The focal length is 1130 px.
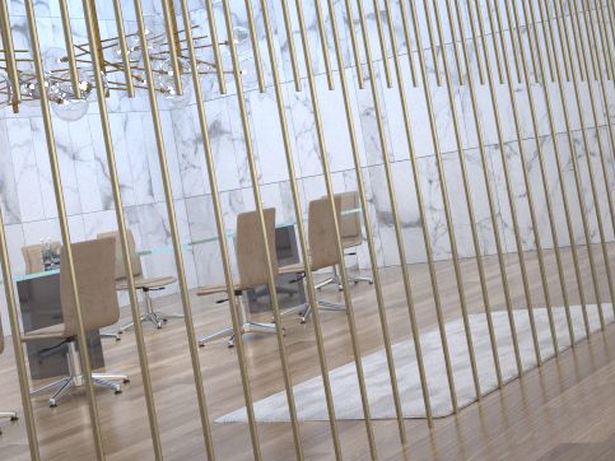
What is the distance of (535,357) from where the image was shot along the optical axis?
6.05 m

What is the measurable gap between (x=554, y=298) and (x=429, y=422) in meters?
3.82

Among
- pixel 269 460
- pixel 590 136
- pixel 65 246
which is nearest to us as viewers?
pixel 65 246

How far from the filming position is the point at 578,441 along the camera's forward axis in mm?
4297

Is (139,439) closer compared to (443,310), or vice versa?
(139,439)

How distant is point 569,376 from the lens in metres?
5.52

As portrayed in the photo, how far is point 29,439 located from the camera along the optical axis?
3.08 metres

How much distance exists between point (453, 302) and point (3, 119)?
6.42 meters

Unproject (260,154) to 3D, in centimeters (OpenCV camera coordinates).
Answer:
(-62, -100, 1484)

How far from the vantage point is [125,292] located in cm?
1447

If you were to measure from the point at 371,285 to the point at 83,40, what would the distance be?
17.4ft

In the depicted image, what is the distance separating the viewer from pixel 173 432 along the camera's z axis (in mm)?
5678

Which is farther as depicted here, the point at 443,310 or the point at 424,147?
the point at 424,147

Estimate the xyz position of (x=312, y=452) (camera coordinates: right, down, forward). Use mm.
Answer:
(19, 922, 4775)

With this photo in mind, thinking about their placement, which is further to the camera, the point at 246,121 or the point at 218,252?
the point at 218,252

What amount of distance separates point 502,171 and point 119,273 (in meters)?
4.59

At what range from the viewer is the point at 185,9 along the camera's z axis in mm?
3829

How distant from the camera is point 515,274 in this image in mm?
10618

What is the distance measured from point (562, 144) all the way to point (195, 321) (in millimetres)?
4574

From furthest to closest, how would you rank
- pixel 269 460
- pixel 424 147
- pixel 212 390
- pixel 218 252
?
pixel 218 252, pixel 424 147, pixel 212 390, pixel 269 460

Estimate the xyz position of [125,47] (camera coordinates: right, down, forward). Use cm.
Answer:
(-58, -58, 355)

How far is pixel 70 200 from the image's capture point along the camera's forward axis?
1385cm

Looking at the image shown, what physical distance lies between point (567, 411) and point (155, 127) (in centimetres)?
222
